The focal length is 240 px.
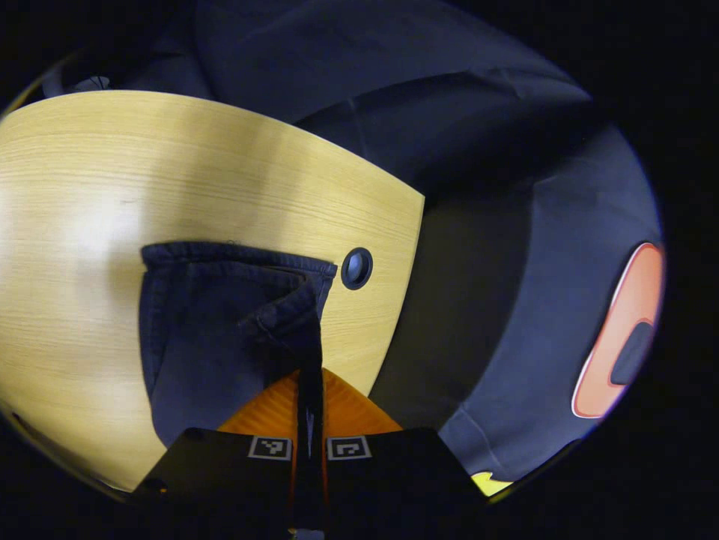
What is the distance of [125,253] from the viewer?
113 millimetres

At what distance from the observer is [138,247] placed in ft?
0.395

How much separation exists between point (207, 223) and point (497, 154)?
1.523 ft

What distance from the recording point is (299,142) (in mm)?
199

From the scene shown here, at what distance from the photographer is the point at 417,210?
0.379m

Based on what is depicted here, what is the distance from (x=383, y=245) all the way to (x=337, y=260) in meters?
0.088

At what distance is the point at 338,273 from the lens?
11.07 inches

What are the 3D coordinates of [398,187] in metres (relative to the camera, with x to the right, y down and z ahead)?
(0.061, -0.135, 0.331)

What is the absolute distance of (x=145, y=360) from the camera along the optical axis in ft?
0.413

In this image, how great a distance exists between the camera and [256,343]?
18.0 cm

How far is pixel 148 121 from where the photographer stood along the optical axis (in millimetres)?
92

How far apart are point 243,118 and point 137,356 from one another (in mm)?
258

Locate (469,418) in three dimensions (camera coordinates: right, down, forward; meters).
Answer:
(0.167, 0.227, 0.247)

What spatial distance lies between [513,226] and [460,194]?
4.08 inches

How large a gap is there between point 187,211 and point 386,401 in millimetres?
428

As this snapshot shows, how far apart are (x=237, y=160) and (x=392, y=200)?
0.218 metres

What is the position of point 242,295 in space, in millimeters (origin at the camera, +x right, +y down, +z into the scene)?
(-94, 23, 176)

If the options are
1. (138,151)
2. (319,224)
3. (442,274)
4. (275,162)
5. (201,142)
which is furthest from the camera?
(442,274)

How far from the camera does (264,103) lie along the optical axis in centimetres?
36.2

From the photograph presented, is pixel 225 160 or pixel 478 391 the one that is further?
pixel 478 391

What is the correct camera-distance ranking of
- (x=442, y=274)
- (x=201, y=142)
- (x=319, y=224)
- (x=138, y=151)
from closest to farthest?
(x=138, y=151), (x=201, y=142), (x=319, y=224), (x=442, y=274)

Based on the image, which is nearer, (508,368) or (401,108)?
(508,368)

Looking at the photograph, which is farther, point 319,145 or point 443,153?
point 443,153
